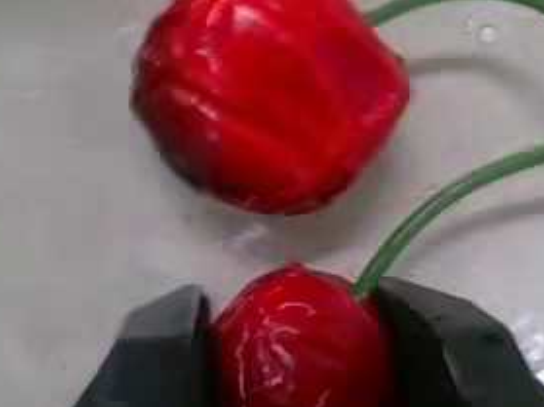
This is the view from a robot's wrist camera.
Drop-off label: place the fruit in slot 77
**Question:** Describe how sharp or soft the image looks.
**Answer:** The image looks soft and slightly blurry, with little fine detail.

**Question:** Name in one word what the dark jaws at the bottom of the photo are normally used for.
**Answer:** Gripping

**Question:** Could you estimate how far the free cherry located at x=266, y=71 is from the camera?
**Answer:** About 83 mm

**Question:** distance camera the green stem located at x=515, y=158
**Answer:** About 107 mm

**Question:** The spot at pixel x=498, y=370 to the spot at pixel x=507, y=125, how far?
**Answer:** About 43 mm

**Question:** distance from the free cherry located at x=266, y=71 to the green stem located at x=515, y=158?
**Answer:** About 43 mm

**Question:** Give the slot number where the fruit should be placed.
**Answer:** The fruit should be placed in slot 77.

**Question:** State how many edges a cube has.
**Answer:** A cube has 12 edges.

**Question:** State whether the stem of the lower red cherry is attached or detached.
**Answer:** The stem is attached to the lower cherry.

